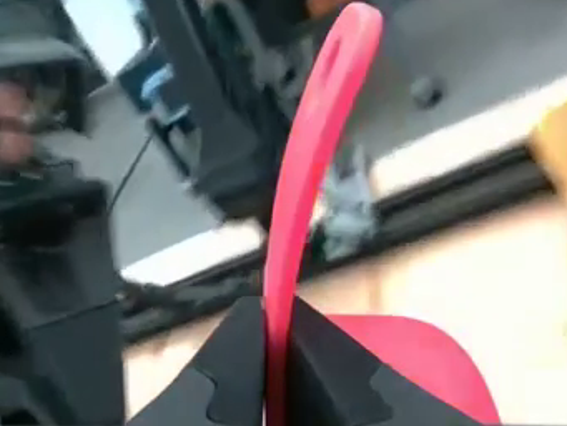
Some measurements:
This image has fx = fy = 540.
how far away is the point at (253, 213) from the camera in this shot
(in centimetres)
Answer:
50.8 centimetres
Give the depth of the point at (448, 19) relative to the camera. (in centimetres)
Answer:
348.5 centimetres
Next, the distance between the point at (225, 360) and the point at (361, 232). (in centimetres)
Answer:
46.9 centimetres
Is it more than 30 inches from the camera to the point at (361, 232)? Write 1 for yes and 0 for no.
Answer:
0
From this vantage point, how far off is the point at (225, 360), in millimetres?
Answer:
74 millimetres
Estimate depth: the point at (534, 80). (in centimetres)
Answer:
238.9 centimetres
